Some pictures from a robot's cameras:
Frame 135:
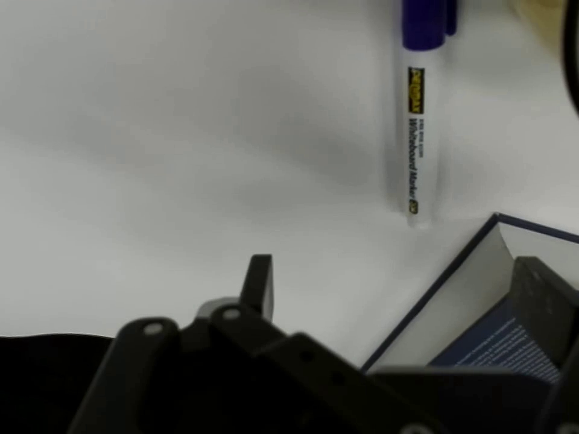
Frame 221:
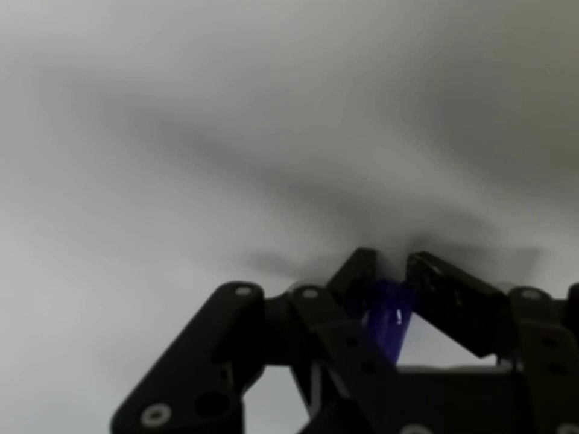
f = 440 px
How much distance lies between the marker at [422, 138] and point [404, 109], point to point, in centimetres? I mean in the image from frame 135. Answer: About 1.5 cm.
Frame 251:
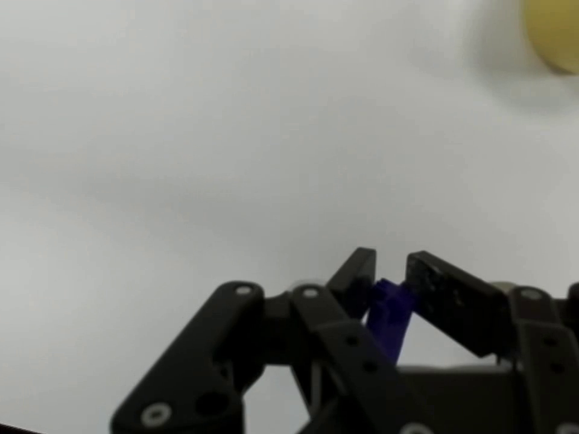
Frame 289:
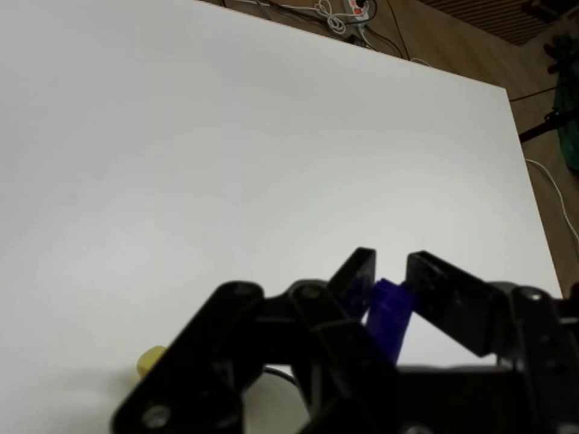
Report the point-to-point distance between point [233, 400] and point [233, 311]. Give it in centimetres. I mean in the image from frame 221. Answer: About 3.0 cm.
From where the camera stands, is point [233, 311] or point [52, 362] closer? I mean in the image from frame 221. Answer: Point [233, 311].
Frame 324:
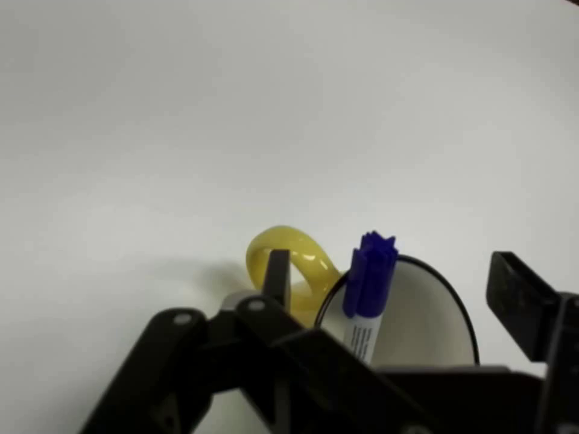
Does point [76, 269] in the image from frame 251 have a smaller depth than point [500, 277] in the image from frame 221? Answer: No.
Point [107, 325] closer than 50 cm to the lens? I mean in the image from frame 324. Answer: Yes.
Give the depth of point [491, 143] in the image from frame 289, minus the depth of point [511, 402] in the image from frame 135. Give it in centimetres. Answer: 51.2 cm.
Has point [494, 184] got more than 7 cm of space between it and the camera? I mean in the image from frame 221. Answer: Yes.
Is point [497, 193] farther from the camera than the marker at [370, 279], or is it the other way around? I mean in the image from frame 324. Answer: Point [497, 193].
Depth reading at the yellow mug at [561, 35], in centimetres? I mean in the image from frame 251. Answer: About 21.9 cm.
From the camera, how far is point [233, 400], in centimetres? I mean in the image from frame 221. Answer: About 8.7 cm.
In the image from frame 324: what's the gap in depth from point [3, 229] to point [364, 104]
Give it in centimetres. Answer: About 12.2 cm.
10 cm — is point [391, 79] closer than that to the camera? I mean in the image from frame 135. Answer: No.
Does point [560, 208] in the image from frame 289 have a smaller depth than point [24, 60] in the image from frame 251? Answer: No.
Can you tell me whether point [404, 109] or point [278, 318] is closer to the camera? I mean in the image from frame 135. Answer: Point [404, 109].
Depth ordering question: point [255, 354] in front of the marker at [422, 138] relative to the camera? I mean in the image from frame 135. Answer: Yes.
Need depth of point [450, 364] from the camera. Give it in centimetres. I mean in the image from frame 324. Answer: About 21.9 cm.
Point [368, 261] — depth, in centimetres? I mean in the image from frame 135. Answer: About 26.3 cm.
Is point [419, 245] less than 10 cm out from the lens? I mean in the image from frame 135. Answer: No.
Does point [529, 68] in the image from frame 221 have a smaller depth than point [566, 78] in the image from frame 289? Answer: Yes.
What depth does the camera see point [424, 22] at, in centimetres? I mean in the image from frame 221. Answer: About 12.3 cm.
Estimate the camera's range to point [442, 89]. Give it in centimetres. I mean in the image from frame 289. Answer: About 57.4 cm.
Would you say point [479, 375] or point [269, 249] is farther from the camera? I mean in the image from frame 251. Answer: Point [269, 249].
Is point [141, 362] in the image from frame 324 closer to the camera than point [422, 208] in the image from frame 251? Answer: Yes.
